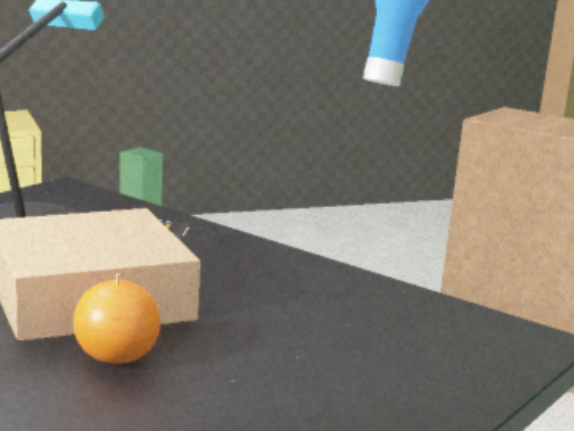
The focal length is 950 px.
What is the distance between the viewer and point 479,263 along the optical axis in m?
2.75

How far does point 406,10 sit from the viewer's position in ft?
2.55

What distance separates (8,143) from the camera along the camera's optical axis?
3.557ft

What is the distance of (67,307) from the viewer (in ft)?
2.90

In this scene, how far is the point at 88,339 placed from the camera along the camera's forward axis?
0.82m

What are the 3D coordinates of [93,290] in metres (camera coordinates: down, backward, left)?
(0.067, -0.834, 0.173)

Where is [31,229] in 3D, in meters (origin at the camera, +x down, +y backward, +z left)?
(0.015, -0.979, 0.270)

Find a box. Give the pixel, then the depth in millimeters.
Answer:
(81,258), 911 millimeters

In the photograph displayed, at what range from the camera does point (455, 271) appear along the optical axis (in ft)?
9.17

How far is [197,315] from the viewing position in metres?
0.96

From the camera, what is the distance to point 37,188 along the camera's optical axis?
1.34 m
